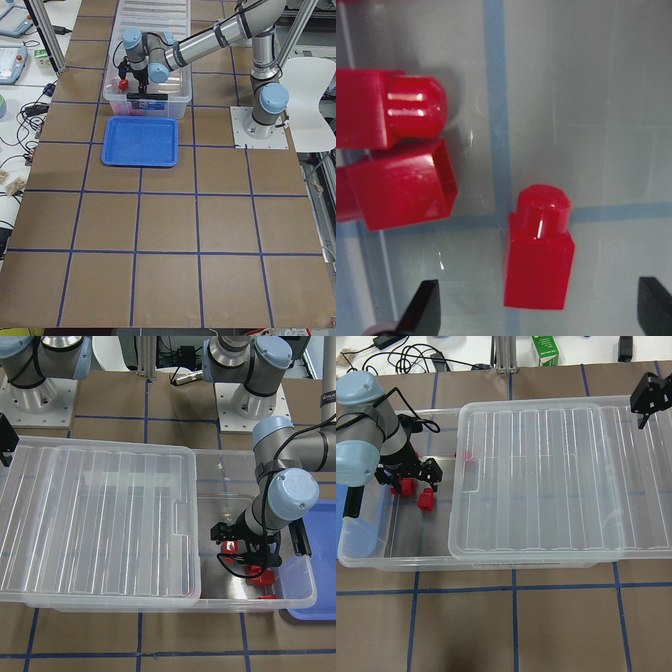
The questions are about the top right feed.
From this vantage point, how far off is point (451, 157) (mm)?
172 millimetres
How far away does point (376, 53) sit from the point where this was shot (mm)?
155 millimetres
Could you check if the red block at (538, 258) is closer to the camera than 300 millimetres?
Yes
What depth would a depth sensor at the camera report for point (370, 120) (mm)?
128 millimetres
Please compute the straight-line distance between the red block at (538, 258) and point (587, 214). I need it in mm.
51 millimetres
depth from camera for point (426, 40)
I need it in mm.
155 millimetres
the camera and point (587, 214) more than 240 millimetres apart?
No
